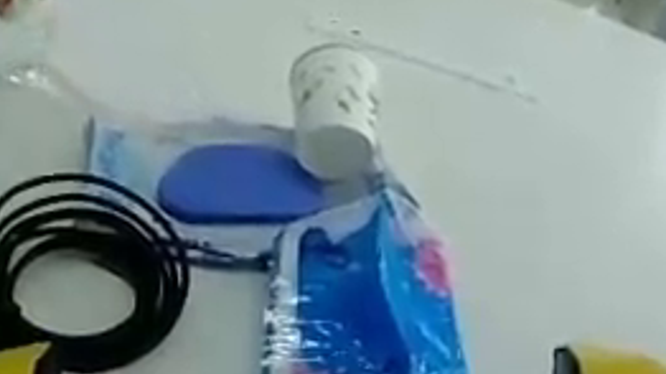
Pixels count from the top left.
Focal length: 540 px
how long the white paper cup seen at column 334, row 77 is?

9.6 cm

